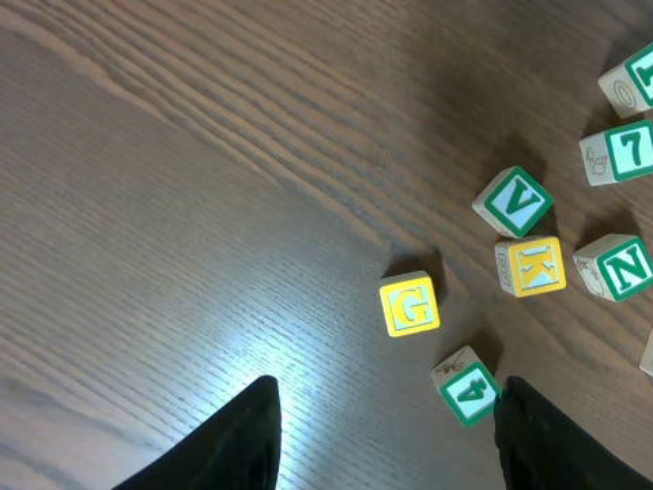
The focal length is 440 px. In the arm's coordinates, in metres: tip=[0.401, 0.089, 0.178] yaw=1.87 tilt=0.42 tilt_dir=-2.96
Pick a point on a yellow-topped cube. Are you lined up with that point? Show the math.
Yellow-topped cube: at (407, 297)
Where the gripper would land: (368, 288)
Error right in the picture ≈ 0.022 m
Error up in the picture ≈ -0.001 m
Picture right, in the arm's axes = (cos(yaw), sin(yaw)) = (cos(1.87), sin(1.87)) = (-0.295, 0.956)
Picture up, in the arm's axes = (-sin(yaw), cos(yaw)) = (-0.956, -0.295)
Move = error right × picture right + error up × picture up = 0.022 × (-0.295, 0.956) + (-0.001) × (-0.956, -0.295) = (-0.006, 0.021) m
Target = tip + move = (0.401, 0.089) + (-0.006, 0.021) = (0.395, 0.110) m
Distance to move = √((-0.006)² + 0.021²) = 0.022 m
Lined up (within 0.02 m)? 0.022 ≥ 0.02, so no
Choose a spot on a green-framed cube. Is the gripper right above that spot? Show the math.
Green-framed cube: at (513, 202)
Where the gripper would land: (368, 288)
Error right in the picture ≈ 0.081 m
Error up in the picture ≈ 0.053 m
Picture right, in the arm's axes = (cos(yaw), sin(yaw)) = (cos(1.87), sin(1.87)) = (-0.295, 0.956)
Picture up, in the arm's axes = (-sin(yaw), cos(yaw)) = (-0.956, -0.295)
Move = error right × picture right + error up × picture up = 0.081 × (-0.295, 0.956) + 0.053 × (-0.956, -0.295) = (-0.075, 0.062) m
Target = tip + move = (0.401, 0.089) + (-0.075, 0.062) = (0.326, 0.151) m
Distance to move = √((-0.075)² + 0.062²) = 0.097 m
Lined up (within 0.02 m)? 0.097 ≥ 0.02, so no
